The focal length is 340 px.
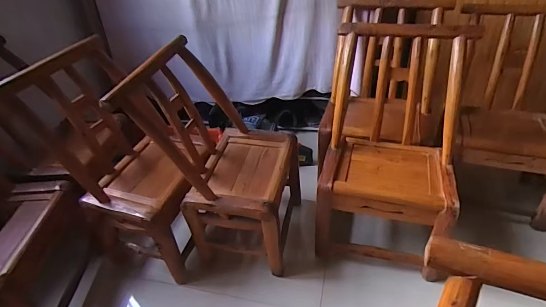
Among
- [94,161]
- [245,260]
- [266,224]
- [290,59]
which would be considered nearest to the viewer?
[266,224]

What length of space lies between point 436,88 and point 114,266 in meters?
1.254

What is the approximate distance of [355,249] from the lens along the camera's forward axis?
107.8 centimetres

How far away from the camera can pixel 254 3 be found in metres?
1.311

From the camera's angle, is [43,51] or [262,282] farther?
[43,51]

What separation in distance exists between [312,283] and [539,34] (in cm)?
107.3

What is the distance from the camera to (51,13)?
59.05 inches

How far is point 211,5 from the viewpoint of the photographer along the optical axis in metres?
1.364

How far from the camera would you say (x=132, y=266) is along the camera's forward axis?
1.193m

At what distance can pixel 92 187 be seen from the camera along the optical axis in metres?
0.994

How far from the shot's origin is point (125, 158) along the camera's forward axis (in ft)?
3.674

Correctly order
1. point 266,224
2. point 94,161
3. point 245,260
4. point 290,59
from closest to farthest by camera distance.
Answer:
point 266,224, point 94,161, point 245,260, point 290,59

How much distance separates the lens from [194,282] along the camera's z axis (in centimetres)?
107.7

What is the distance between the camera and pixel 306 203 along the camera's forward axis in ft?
4.342

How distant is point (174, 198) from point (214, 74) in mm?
730

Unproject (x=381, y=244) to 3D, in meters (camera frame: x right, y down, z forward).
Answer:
(0.374, 0.312, 1.152)

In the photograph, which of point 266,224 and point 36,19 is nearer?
point 266,224

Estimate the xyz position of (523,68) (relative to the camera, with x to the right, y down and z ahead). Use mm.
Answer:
(834, -285, 1117)

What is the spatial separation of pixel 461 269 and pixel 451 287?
0.028 metres

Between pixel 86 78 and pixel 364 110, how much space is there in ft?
3.064

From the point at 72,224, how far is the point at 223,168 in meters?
0.475

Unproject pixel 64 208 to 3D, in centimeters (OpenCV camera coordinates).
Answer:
(-60.7, 16.1, 97.5)

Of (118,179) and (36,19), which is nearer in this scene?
(118,179)
